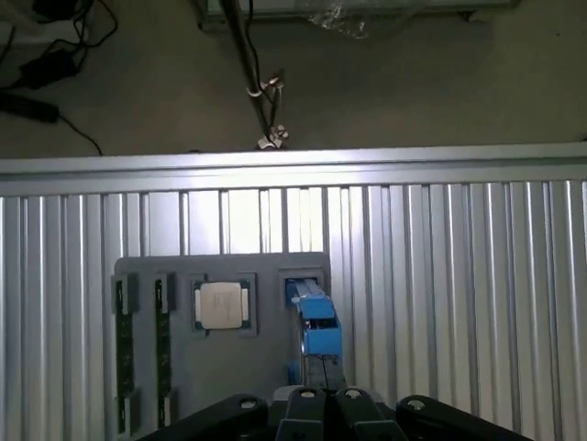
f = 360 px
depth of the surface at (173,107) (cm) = 118.6
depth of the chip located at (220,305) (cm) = 33.1
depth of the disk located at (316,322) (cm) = 19.5
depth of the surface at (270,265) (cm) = 34.6
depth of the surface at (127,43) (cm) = 119.8
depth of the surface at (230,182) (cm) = 35.5
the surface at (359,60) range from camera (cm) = 119.8
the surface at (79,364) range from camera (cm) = 34.6
